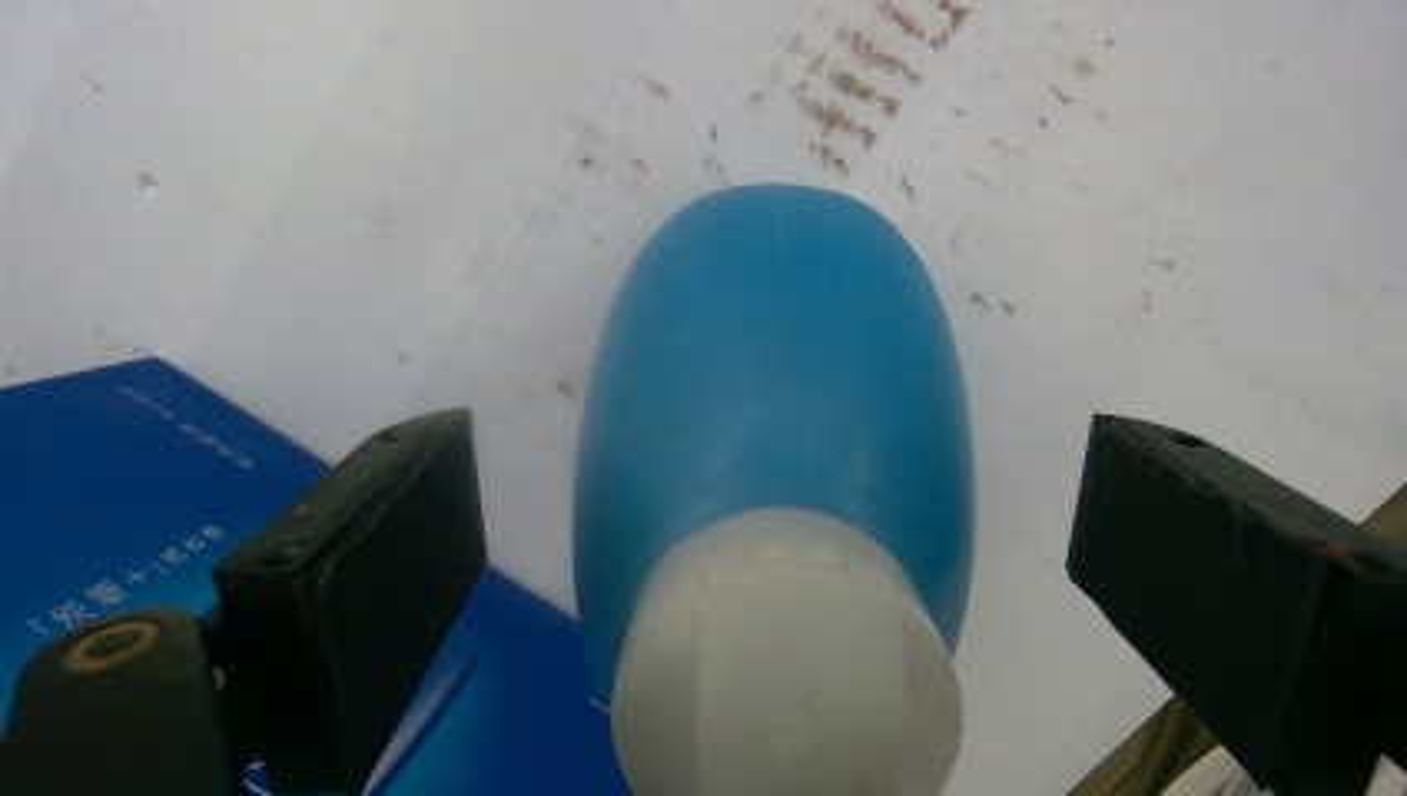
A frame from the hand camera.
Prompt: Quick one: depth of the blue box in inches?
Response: ~7.9 inches

